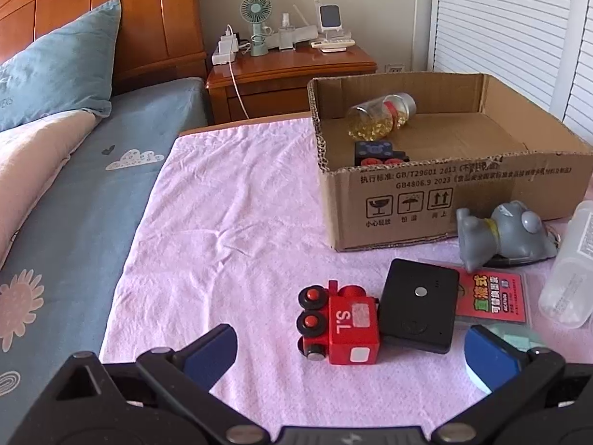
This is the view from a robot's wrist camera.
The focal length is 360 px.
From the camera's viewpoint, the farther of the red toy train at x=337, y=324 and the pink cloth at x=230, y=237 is the pink cloth.
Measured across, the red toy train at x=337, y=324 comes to 4.8 cm.
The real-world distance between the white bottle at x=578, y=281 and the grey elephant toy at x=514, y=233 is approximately 5.9 cm.
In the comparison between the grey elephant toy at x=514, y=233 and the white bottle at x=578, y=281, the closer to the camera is the white bottle.
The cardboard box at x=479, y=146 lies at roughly 39.1 cm from the camera.
